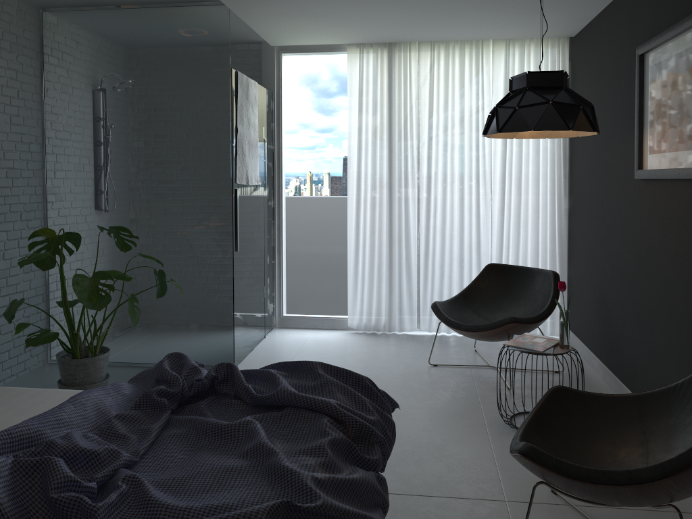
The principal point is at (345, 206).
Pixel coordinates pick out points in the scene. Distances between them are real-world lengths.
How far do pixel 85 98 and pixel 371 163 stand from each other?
2301 mm

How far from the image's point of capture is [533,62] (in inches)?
196

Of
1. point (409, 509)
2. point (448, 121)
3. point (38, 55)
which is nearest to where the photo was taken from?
point (409, 509)

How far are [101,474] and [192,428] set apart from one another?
339mm

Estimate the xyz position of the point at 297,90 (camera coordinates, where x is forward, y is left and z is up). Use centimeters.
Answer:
(532, 44, 103)

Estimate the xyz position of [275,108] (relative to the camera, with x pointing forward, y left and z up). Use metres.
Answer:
(5.27, 0.62, 0.86)

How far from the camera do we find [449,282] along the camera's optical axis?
5086 millimetres

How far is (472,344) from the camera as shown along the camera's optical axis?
4.81 m

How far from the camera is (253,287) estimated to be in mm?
4655

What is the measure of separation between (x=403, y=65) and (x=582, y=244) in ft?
6.69

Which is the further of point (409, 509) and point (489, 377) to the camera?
point (489, 377)

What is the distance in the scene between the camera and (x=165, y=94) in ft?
13.7

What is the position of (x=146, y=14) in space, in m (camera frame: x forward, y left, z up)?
(4.15, 1.39, 1.33)

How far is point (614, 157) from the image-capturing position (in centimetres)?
378

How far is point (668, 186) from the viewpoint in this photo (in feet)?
9.68

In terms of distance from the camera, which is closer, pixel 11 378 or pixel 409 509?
pixel 409 509

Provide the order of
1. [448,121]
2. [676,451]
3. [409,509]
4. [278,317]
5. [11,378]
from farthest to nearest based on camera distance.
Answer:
[278,317] > [448,121] > [11,378] > [409,509] > [676,451]

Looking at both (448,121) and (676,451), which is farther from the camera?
(448,121)

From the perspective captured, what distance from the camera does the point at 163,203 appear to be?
4.20 meters

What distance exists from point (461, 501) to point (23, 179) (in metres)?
3.43

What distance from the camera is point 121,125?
4.22 meters

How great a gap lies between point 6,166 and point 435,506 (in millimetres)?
3334

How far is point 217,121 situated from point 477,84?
2190 mm
